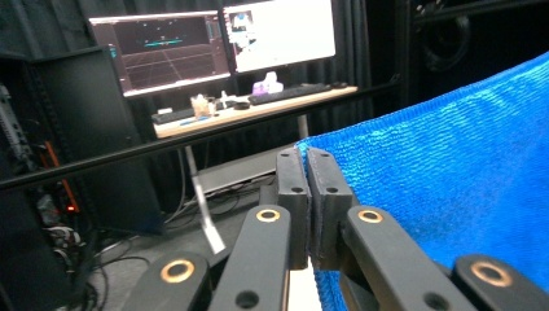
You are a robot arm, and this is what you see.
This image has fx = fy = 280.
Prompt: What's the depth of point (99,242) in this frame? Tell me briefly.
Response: Around 1.76m.

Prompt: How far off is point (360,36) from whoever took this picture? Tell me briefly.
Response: About 2.38m.

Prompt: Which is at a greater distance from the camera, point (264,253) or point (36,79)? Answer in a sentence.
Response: That would be point (36,79).

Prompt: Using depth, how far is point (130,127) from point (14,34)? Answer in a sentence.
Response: I get 0.86m.

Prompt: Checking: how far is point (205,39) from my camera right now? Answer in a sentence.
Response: Point (205,39) sits about 1.49m away.

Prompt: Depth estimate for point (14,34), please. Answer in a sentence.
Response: I'd say 1.47m.

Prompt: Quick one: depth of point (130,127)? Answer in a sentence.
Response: The camera is 1.31m from point (130,127).

